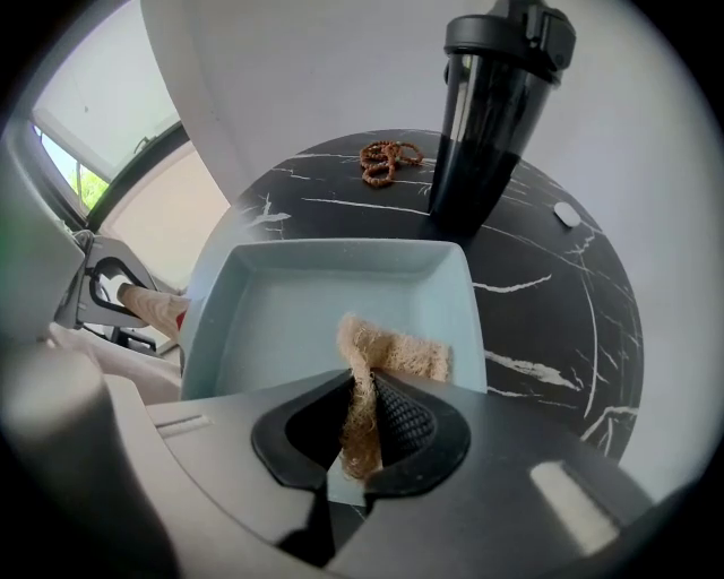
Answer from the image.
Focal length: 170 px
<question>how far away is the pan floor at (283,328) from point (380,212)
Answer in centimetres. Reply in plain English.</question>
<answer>In the real scene, point (380,212) and the pan floor at (283,328) are separated by 16.8 cm, point to point.</answer>
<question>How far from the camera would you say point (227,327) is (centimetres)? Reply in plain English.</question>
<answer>The estimated depth of point (227,327) from the camera is 13.2 cm.</answer>
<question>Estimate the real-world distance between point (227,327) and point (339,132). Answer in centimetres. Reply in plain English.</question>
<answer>Measured in 3D, the distance from point (227,327) to point (339,132) is 72.0 cm.</answer>
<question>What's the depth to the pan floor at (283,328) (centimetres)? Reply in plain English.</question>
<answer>The pan floor at (283,328) is at a depth of 13.5 cm.</answer>
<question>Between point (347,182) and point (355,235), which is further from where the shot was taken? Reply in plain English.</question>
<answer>Of point (355,235) and point (347,182), the more remote from the camera is point (347,182).</answer>
